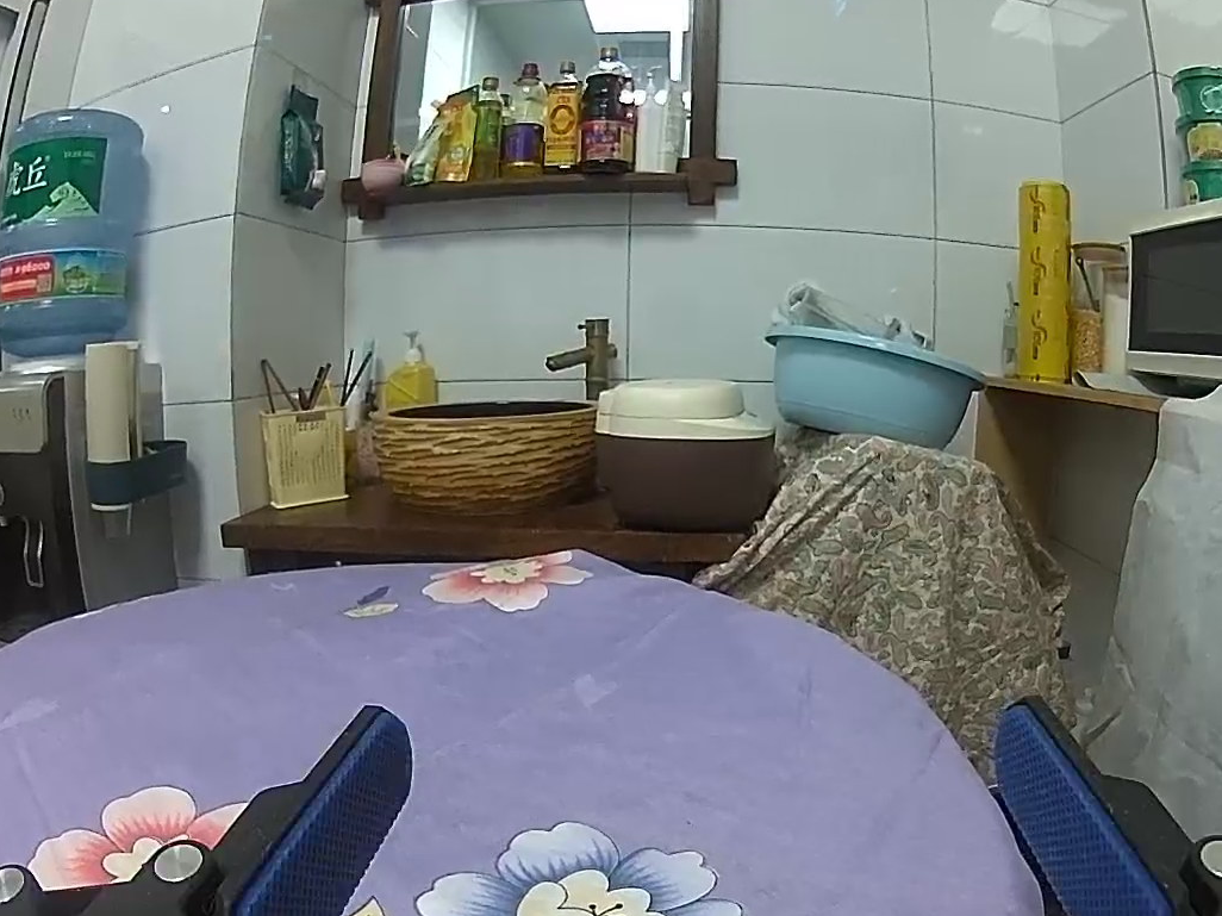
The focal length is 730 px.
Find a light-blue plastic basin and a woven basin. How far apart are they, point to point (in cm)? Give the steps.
Light-blue plastic basin: pixel (835, 380), depth ≈ 100.9 cm
Woven basin: pixel (446, 455), depth ≈ 95.8 cm
Offset across the image ≈ 54.8 cm
Depth offset = 100.9 - 95.8 = 5.1 cm
Distance = sqrt(offset across the image^2 + depth offset^2) = sqrt(54.8^2 + 5.1^2) = 55.0 cm
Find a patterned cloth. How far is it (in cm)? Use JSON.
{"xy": [895, 546], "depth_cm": 94.1}
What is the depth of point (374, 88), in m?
1.22
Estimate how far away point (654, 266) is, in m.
1.32
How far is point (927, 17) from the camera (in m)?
1.22
